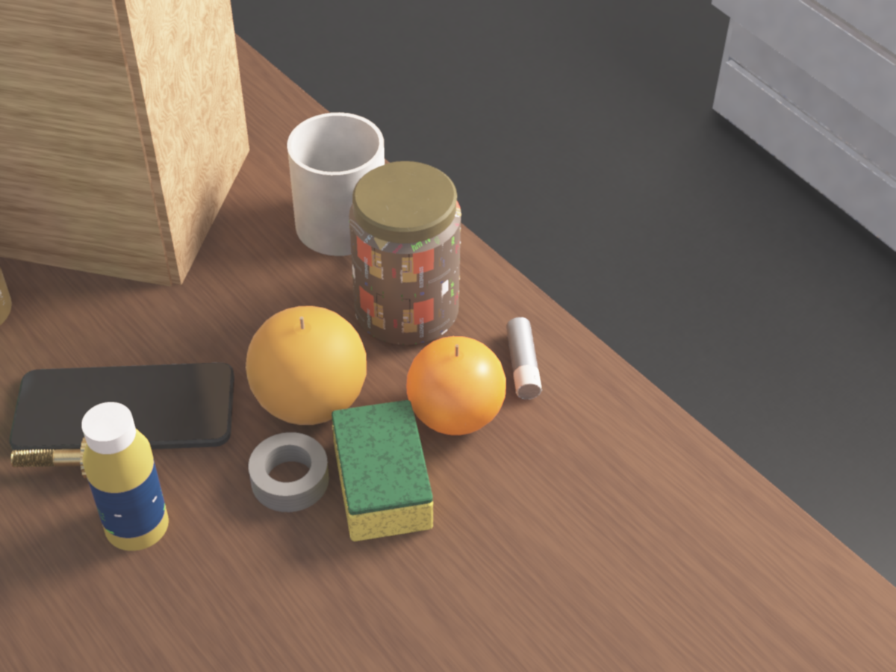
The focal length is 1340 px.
If I'm looking through this camera, how far away is the jar at (405, 252)? No need to be exact. Answer in a sentence.
It's 928 millimetres away.

If I'm looking through this camera, how far away is the mug at (328, 190)? No need to be exact. Answer in a sentence.
It's 1018 millimetres away.

If I'm looking through this camera, how far away is the phone at (146, 390)? No need to be exact. Answer in a sentence.
It's 964 millimetres away.

